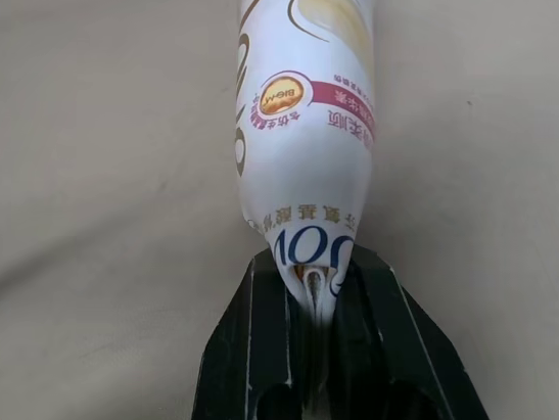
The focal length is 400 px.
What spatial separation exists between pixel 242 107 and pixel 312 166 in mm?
27

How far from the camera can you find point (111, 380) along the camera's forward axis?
0.088m

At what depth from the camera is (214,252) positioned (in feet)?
0.334

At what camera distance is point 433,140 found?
0.124 meters

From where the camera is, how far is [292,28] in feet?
0.322

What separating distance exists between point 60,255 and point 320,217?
6.7 centimetres

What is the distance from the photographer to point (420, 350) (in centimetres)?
6.1

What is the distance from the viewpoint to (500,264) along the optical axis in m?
0.105

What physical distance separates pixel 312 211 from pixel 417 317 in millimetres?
26

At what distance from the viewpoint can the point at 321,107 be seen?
3.39 inches

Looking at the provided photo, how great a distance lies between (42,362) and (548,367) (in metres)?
0.115

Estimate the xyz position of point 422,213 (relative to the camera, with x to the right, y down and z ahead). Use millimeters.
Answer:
(39, 1, 111)

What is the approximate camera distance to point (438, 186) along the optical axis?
4.55 inches

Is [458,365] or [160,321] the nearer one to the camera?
[458,365]

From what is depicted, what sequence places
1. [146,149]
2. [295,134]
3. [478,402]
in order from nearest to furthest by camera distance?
[478,402] < [295,134] < [146,149]

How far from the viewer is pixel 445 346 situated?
6.2cm

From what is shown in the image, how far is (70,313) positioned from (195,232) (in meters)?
0.036

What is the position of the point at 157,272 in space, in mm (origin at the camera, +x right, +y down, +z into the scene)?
(-30, 15, 99)

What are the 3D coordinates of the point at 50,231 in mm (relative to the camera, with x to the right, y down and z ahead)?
(-58, 5, 100)

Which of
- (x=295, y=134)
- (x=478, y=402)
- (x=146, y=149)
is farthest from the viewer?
(x=146, y=149)

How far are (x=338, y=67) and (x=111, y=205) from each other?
0.222 feet

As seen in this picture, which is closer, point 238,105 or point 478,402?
point 478,402
